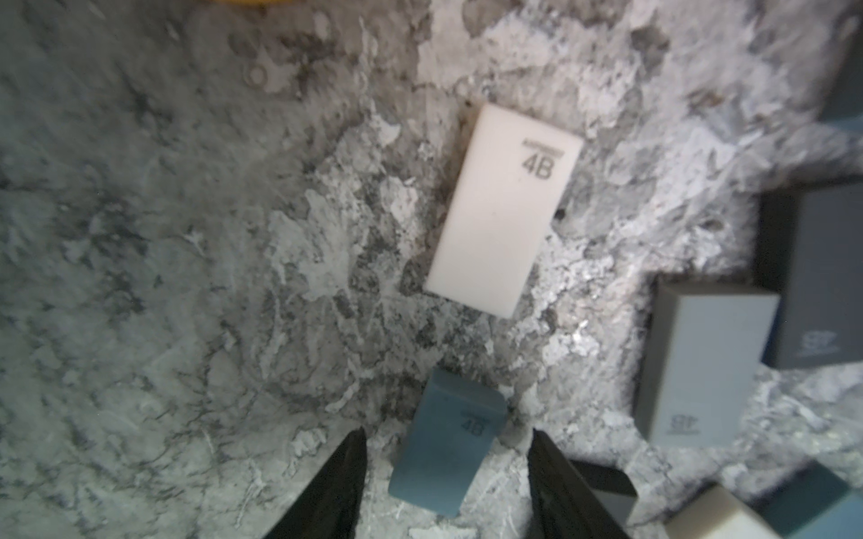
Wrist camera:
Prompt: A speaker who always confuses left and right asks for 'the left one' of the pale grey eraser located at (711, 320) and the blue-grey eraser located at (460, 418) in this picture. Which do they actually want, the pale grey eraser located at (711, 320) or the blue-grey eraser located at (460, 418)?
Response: the pale grey eraser

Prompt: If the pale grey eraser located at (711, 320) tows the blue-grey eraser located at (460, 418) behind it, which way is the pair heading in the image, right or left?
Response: right

